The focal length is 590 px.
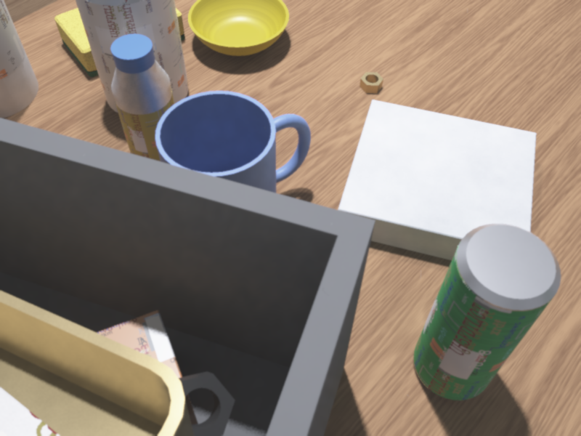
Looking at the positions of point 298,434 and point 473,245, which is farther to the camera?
point 473,245

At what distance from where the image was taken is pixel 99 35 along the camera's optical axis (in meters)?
0.476

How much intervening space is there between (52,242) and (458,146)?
32.3 cm

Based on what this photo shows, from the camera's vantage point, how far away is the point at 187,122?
1.440 feet

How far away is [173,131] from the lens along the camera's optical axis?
43.0 cm

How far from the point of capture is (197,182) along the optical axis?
0.284m

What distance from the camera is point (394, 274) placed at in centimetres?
45.3

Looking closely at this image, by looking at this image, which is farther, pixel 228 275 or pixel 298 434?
pixel 228 275

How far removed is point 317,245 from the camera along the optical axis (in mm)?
278

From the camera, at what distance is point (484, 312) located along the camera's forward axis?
30.0cm

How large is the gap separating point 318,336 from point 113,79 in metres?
0.302

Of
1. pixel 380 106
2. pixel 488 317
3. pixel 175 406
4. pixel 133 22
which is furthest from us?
pixel 380 106

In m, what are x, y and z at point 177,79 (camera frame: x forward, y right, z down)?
(0.534, -0.102, -0.125)

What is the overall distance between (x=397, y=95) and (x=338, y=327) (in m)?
0.384

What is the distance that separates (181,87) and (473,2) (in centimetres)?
35.6

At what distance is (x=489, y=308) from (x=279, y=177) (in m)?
0.225

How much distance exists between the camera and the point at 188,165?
1.545 ft

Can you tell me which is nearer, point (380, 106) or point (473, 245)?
point (473, 245)

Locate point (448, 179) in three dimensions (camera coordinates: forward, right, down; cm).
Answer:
(47.1, 12.6, -3.1)

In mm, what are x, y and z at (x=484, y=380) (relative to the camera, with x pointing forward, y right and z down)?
(365, 120, 101)

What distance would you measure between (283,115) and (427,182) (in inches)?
5.04

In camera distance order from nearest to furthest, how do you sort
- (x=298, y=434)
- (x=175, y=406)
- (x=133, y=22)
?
1. (x=298, y=434)
2. (x=175, y=406)
3. (x=133, y=22)

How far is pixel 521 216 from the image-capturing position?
44.9 centimetres
